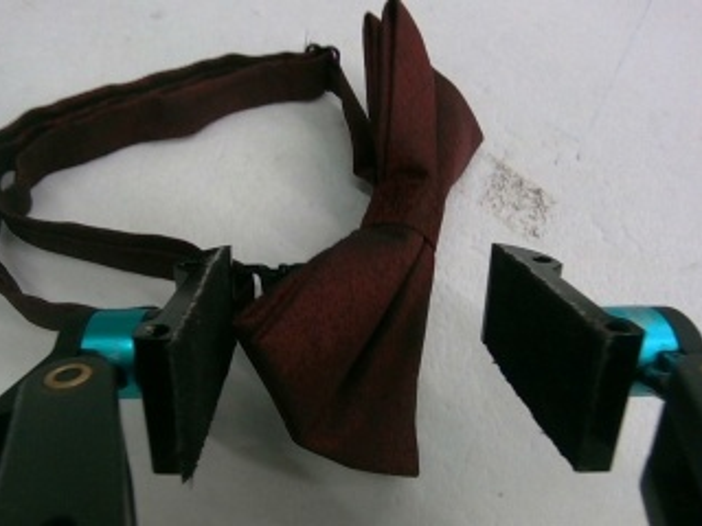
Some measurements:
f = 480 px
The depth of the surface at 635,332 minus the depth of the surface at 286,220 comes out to -7 cm.
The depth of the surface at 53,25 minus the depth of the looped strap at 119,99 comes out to 2 cm.
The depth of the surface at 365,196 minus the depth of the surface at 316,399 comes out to 7 cm.
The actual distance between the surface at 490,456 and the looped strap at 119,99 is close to 14 cm.
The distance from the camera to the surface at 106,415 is 5 cm.
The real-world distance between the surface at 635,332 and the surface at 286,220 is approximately 9 cm.
